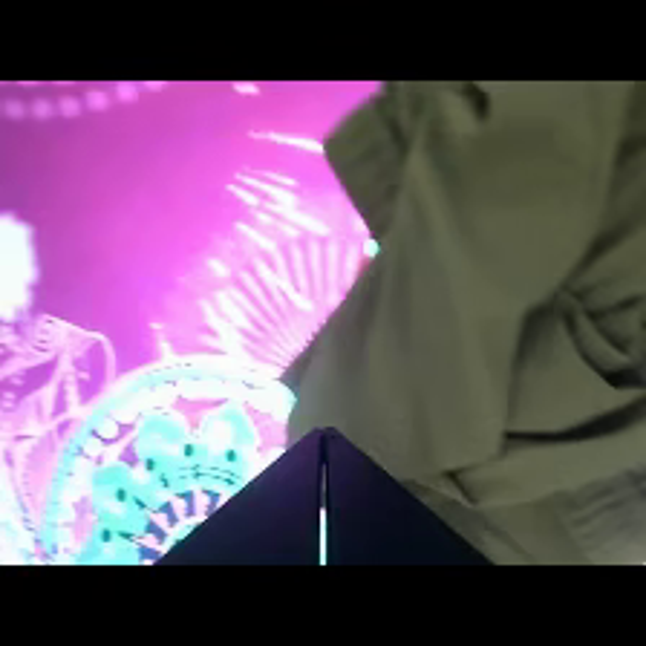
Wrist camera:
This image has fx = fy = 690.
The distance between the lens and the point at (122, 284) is 22.3 inches.
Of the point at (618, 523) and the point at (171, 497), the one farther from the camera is the point at (171, 497).
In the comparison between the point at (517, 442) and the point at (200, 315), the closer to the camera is the point at (517, 442).
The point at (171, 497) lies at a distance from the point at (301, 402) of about 5.7 inches.
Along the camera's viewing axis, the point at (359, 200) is 19.5 inches out.
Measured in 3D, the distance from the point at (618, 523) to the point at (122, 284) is 15.9 inches.
